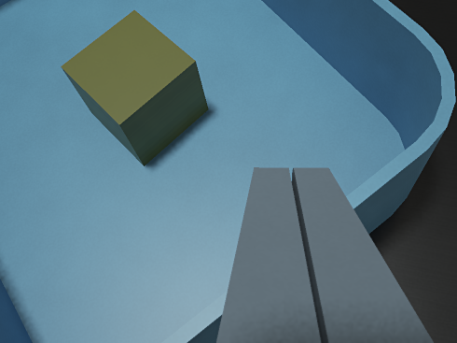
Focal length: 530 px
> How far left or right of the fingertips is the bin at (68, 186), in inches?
3.0in left or so.
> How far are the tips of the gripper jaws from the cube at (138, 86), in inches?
It's 3.4in.
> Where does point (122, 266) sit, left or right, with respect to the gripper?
For point (122, 266), it's left.
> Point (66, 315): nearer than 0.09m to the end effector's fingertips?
No
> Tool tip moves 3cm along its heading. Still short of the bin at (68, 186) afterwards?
Yes
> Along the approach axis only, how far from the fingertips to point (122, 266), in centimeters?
Around 5.0cm to go.
